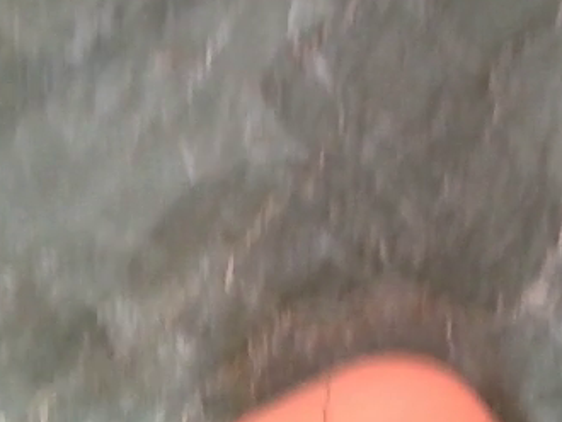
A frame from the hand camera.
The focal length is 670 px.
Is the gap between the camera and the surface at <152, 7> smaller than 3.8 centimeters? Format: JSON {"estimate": false}
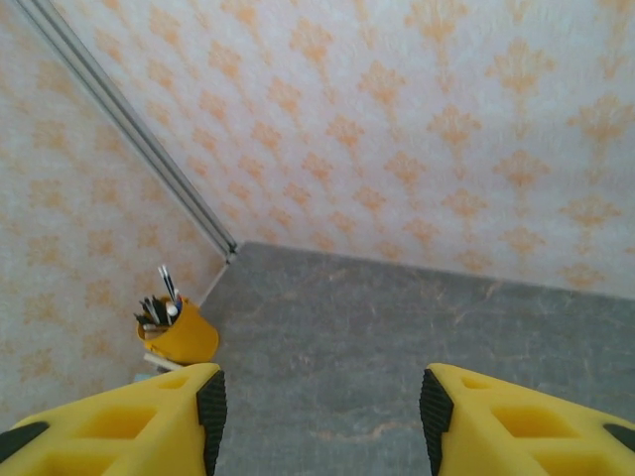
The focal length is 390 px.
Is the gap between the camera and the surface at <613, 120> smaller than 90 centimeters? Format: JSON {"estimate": true}
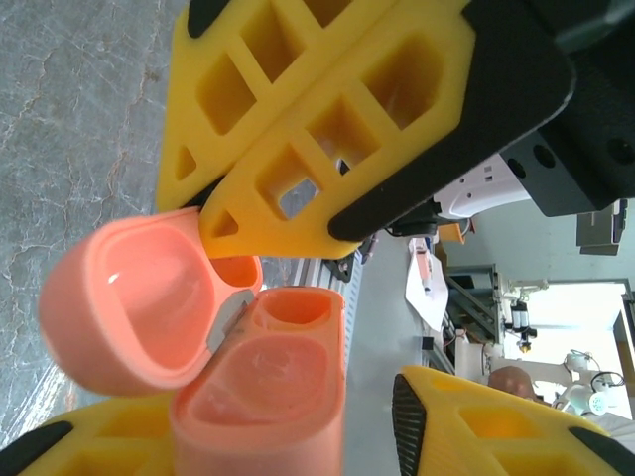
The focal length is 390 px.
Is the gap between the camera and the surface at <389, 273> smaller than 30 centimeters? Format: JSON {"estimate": false}
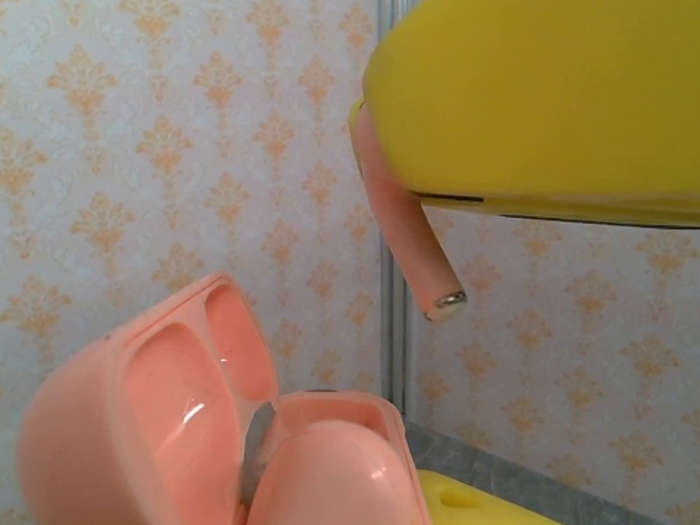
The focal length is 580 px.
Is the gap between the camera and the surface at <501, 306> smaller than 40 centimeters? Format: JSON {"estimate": false}
